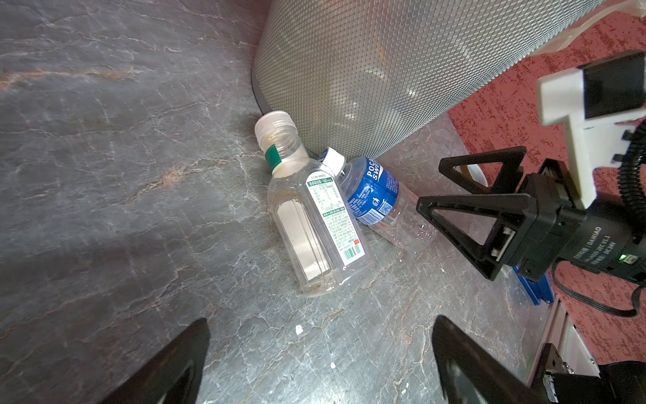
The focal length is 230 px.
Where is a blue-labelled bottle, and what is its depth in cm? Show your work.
Location: (382, 204)
Opposite edges: (321, 154), (429, 241)
Size in the image = √((429 - 321)² + (241 - 154)²) = 139 px
Real size ≈ 15.9 cm
Distance from the camera = focal length · real size / size in the image = 230 · 15.9 / 139 = 26.3 cm
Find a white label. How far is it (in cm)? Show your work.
Location: (326, 195)
Opposite edges: (315, 171), (356, 259)
Size in the image = √((356 - 315)² + (259 - 171)²) = 97 px
Real size ≈ 7.7 cm
Distance from the camera = focal length · real size / size in the image = 230 · 7.7 / 97 = 18.3 cm
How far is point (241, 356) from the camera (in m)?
0.168
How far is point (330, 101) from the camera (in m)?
0.221
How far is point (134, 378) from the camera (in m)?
0.064
